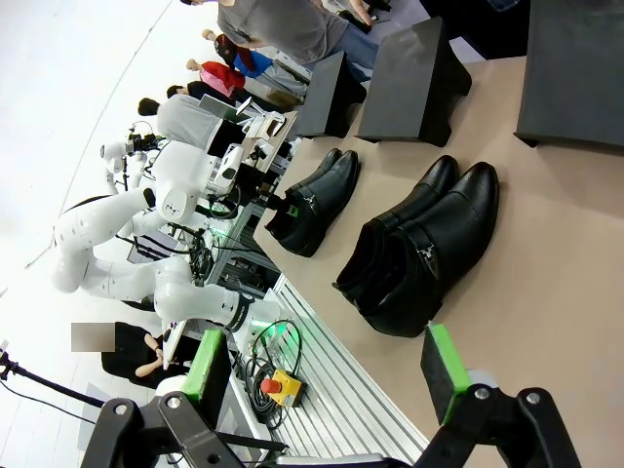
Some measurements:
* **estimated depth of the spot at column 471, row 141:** 0.524 m
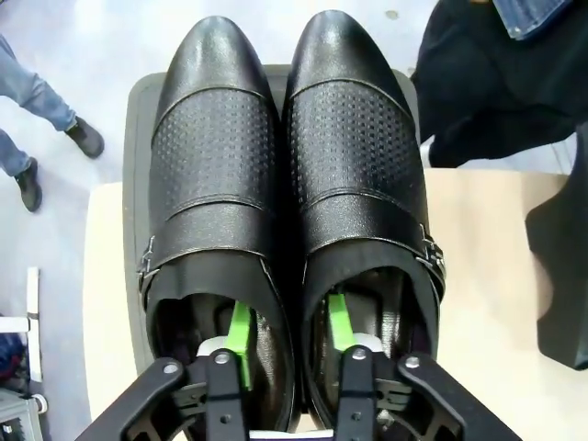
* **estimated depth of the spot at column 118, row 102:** 1.334 m
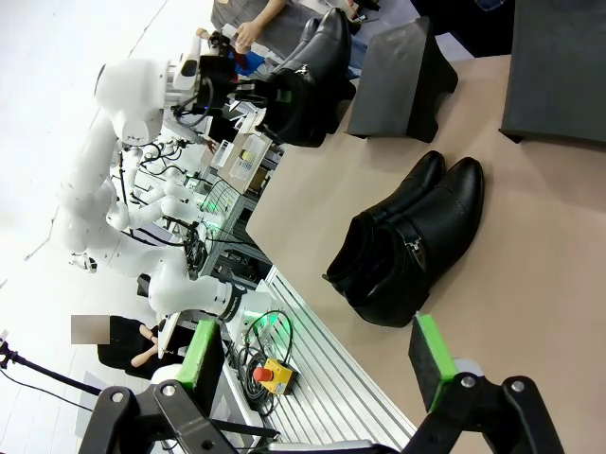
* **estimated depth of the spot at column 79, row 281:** 3.125 m
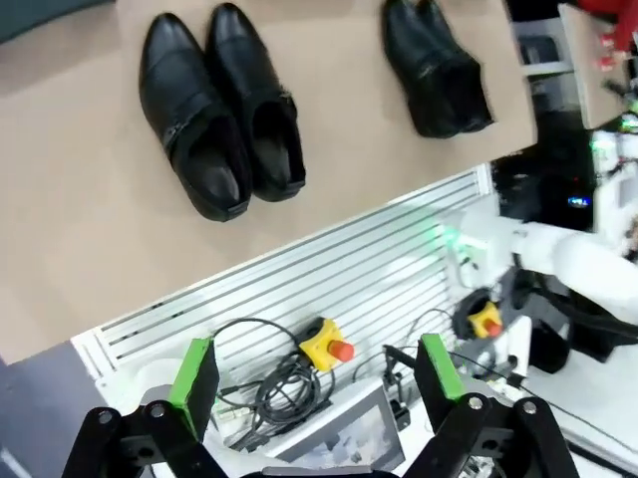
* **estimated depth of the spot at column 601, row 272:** 0.525 m
